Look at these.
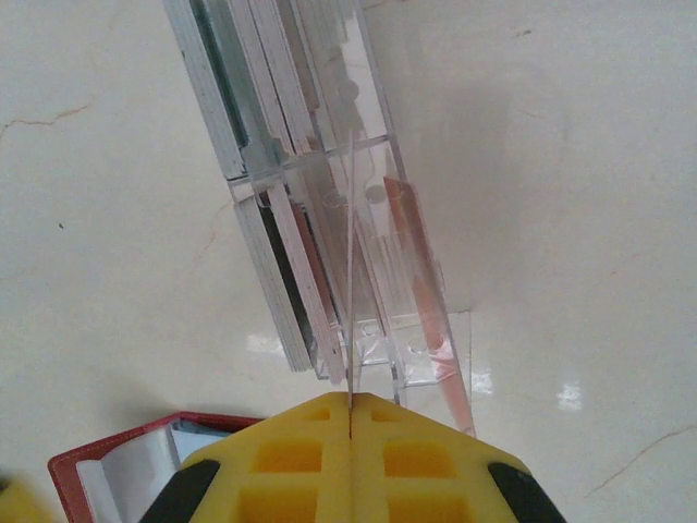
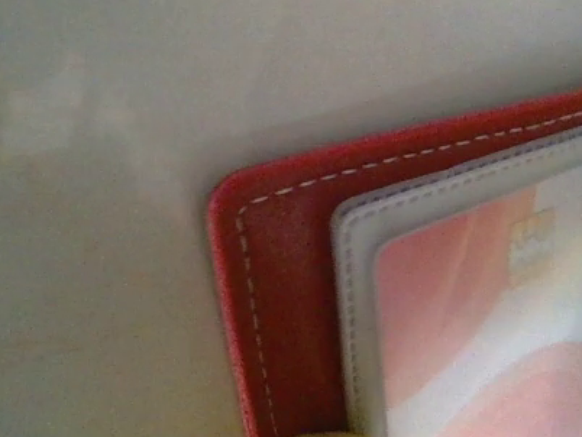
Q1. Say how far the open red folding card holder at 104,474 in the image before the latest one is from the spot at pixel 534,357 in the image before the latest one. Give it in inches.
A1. 11.3in

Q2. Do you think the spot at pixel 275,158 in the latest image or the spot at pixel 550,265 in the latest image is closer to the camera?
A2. the spot at pixel 275,158 in the latest image

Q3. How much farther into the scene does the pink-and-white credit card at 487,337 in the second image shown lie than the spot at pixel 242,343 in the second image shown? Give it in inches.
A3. 0.9in

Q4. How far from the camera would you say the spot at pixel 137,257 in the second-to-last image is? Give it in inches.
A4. 11.0in

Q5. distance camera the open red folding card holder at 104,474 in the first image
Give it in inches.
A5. 11.3in

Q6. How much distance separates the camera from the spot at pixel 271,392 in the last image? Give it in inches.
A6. 2.9in

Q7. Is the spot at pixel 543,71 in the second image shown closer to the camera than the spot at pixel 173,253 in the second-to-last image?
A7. yes

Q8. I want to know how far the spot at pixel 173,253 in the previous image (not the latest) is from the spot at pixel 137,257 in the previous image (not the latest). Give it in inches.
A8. 1.1in

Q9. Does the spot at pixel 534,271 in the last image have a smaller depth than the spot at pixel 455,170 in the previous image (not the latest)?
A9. yes

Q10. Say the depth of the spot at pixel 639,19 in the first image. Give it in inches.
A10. 6.8in

